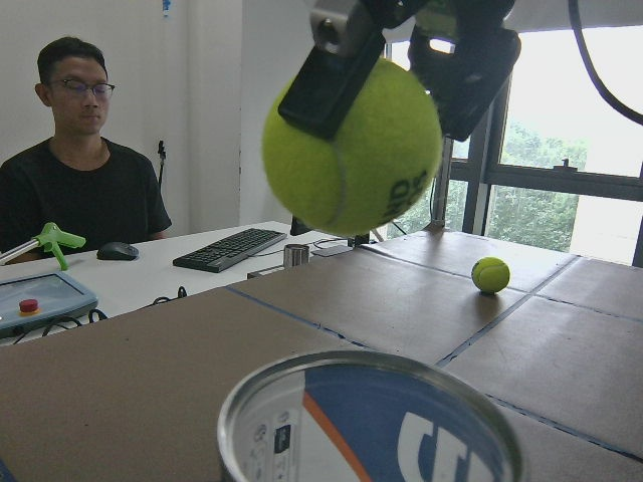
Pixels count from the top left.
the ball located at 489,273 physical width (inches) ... 2.6
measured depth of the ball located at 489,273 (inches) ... 32.9
